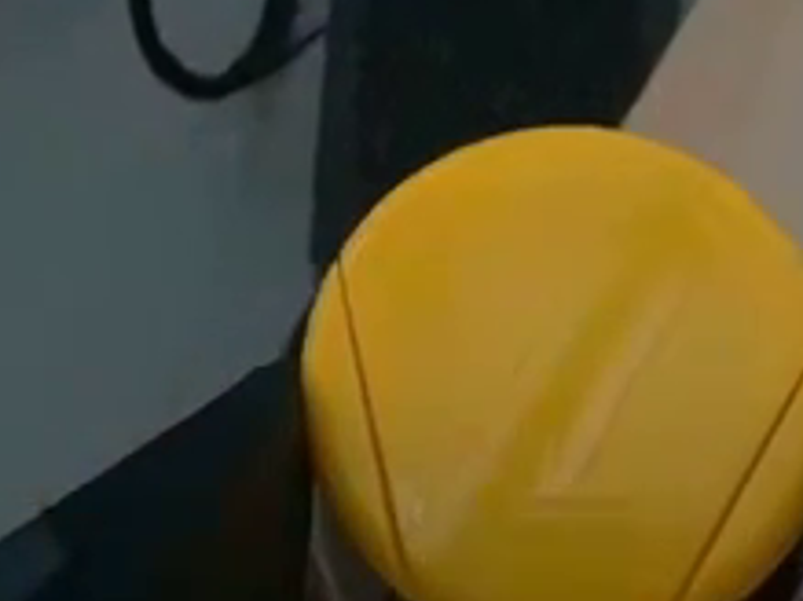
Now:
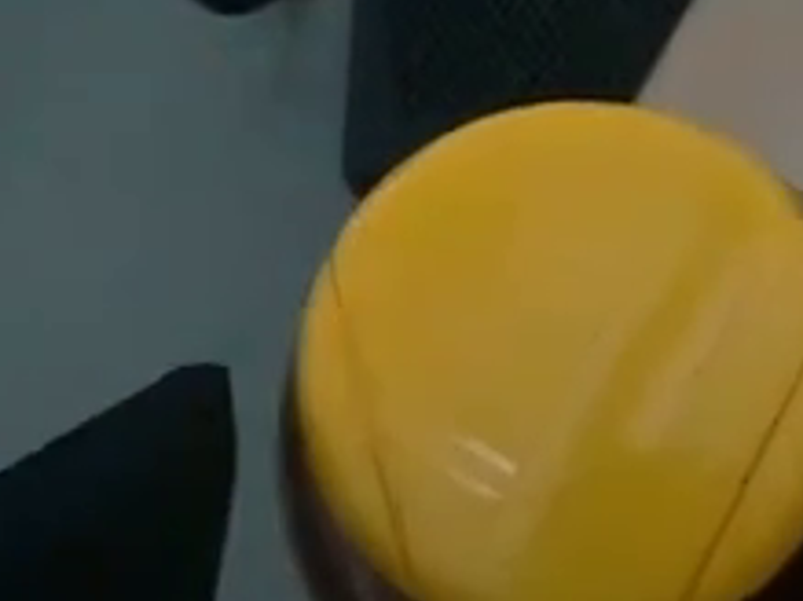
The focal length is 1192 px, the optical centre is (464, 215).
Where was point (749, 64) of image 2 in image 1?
hidden
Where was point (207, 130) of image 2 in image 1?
[175, 211]
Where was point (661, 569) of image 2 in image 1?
moved
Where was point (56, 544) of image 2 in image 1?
on the gripper
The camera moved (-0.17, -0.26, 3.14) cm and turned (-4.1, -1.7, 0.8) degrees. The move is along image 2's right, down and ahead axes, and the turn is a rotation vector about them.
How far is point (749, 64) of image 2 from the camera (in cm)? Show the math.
Same point in image 1: hidden, so can't triangulate
Depth by eye ≈ 24.7 cm
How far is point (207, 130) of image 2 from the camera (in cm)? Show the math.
Same point in image 1: (175, 211)
Lens distortion: small
With the camera's turn undone = (175, 211) rotated by (4.1, 1.7, -0.8) degrees = (211, 130)
Shift in x = 211 - 207 = 4 px, too small to triangulate
Depth by eye ≈ 142.4 cm
